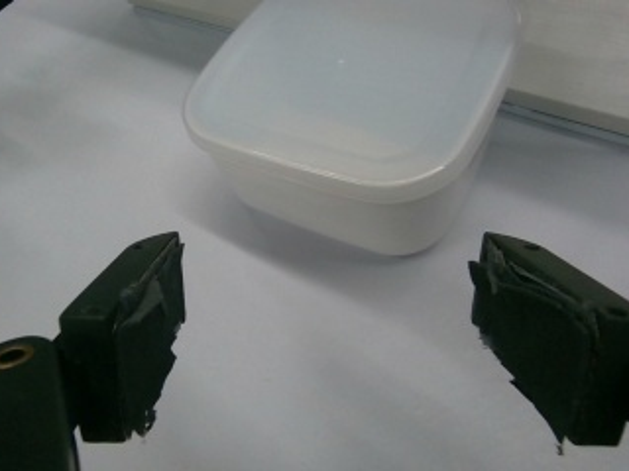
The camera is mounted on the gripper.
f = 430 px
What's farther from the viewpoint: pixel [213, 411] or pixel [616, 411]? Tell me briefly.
Pixel [213, 411] lies farther out.
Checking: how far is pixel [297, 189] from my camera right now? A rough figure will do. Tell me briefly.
Estimated at 17 centimeters.
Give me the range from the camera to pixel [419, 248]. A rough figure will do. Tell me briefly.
Pixel [419, 248] sits about 19 centimeters away.
